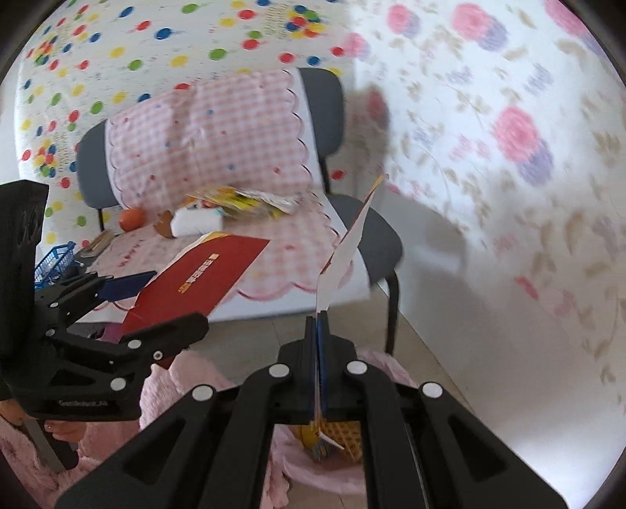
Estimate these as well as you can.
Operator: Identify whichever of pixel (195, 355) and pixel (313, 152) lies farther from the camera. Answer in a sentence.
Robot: Of pixel (195, 355) and pixel (313, 152), the more distant from the viewpoint is pixel (313, 152).
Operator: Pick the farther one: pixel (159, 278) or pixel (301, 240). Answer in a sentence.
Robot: Of pixel (159, 278) and pixel (301, 240), the camera is farther from pixel (301, 240).
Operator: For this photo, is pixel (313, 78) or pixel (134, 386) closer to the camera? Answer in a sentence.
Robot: Of pixel (313, 78) and pixel (134, 386), the one in front from the camera's view is pixel (134, 386).
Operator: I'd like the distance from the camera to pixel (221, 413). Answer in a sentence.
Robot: From the look of it, pixel (221, 413) is 6.3cm from the camera.
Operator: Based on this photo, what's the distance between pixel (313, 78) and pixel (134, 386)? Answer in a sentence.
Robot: The real-world distance between pixel (313, 78) and pixel (134, 386) is approximately 66.7cm.
